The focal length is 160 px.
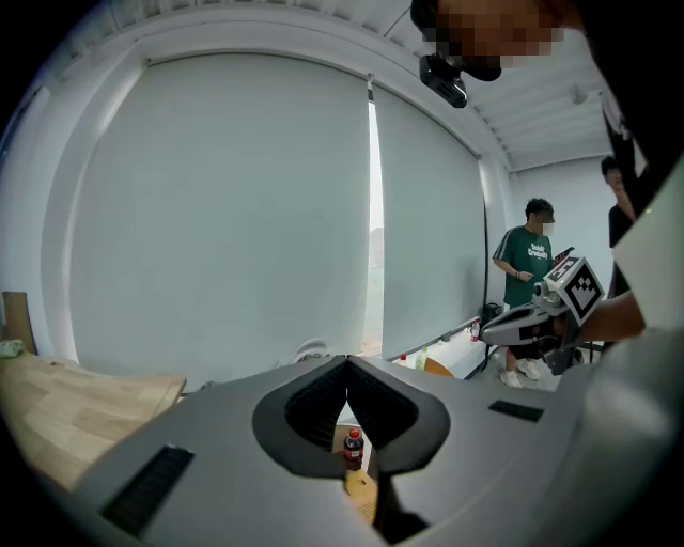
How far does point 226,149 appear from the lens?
53.5 cm

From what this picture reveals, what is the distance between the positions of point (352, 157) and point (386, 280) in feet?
2.42

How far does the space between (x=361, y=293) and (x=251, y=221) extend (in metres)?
0.66

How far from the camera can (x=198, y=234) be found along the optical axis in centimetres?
52.8

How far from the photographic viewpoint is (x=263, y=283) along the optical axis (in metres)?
0.66

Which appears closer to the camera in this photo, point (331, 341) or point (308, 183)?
point (308, 183)

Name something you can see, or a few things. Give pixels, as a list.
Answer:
- green shirt [528, 267]

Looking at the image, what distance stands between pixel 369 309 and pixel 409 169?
987mm

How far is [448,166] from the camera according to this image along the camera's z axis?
1.17 m

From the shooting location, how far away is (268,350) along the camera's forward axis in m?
0.68

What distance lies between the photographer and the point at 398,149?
2.963ft

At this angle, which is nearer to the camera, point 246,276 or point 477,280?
point 246,276

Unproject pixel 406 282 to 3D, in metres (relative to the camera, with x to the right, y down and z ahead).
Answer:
(0.397, 0.048, 0.961)

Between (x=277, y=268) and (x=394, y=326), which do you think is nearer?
(x=277, y=268)

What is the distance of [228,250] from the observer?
59.0 cm

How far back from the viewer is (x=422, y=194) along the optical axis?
100.8 cm

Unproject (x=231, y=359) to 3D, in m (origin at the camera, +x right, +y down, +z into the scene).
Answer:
(-0.509, 0.388, 0.602)

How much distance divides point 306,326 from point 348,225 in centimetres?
55.9
